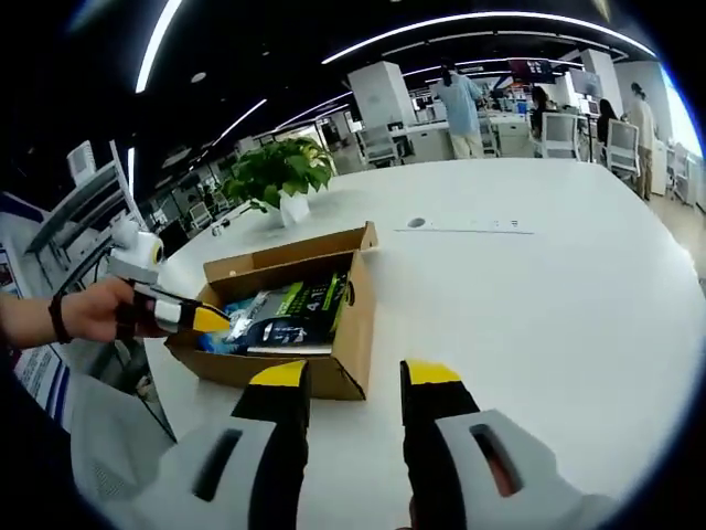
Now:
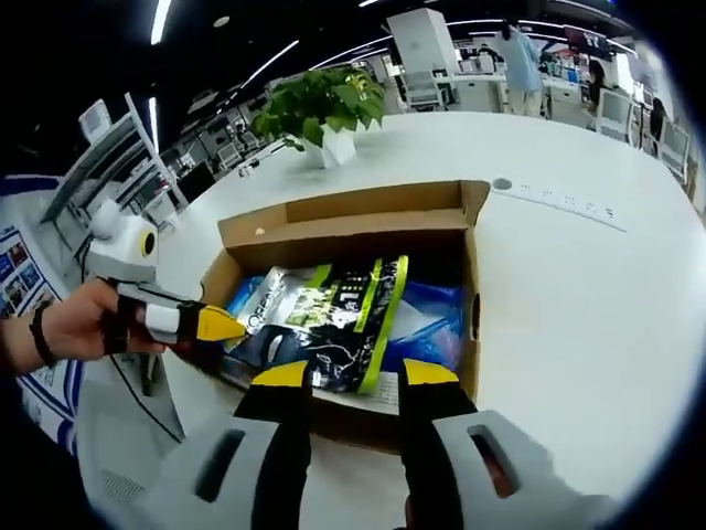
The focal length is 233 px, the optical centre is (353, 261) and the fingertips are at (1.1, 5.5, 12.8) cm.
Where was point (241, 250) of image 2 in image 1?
[220, 283]
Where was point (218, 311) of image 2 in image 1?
[211, 309]
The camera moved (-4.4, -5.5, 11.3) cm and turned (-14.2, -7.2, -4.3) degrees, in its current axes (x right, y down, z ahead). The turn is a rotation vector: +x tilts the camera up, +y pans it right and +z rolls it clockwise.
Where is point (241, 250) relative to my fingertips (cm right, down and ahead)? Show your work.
In image 1: (220, 283)
Lens distortion: too large to triangulate
Depth ≈ 27.0 cm
Right of the camera ≈ -14.3 cm
Down from the camera ≈ -1.4 cm
From the fingertips = (right, down, depth) − fingertips = (-14.3, -1.4, 27.0) − (1.1, 5.5, 12.8) = (-15.4, -6.9, 14.2) cm
Between the fingers? no
